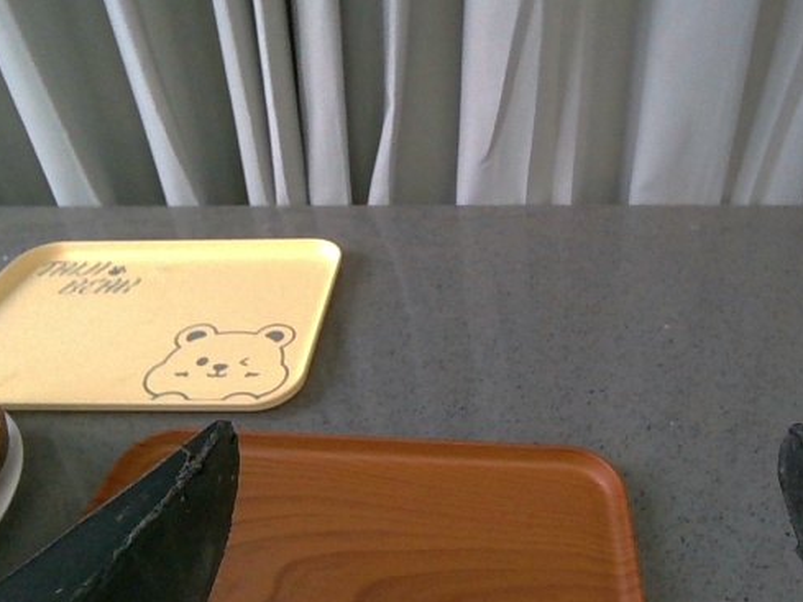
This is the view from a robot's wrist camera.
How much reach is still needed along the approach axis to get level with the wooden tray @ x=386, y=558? Roughly 156mm ahead of the tips.
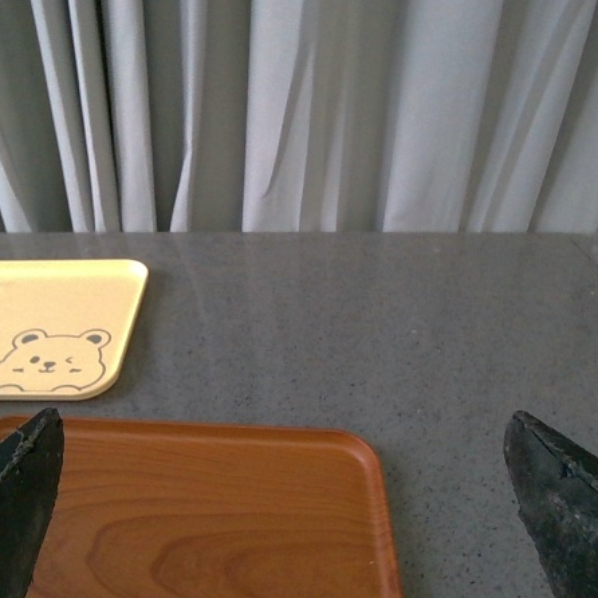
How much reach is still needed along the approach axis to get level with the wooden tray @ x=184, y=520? Roughly 155mm ahead of the tips.
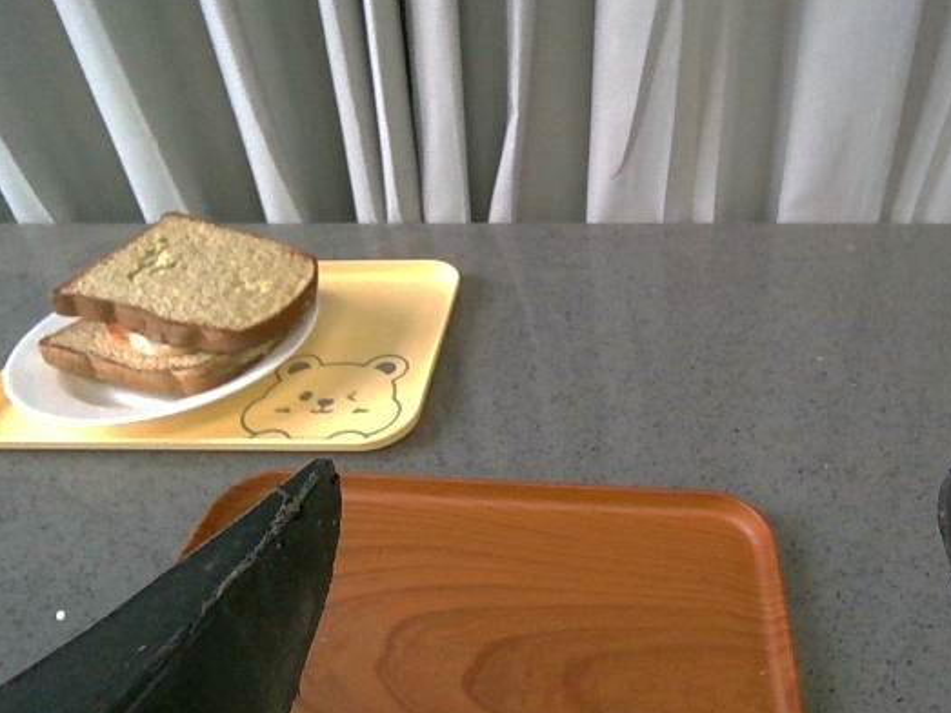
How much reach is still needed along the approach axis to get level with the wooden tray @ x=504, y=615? Roughly 154mm ahead of the tips.
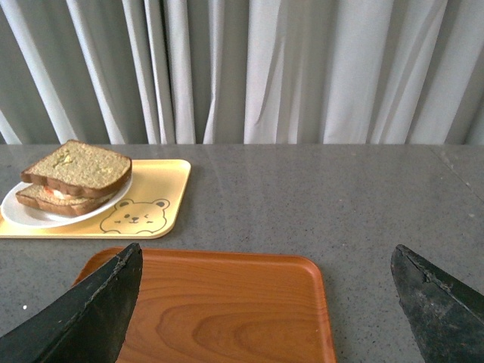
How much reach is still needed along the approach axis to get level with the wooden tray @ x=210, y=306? Roughly 156mm ahead of the tips.
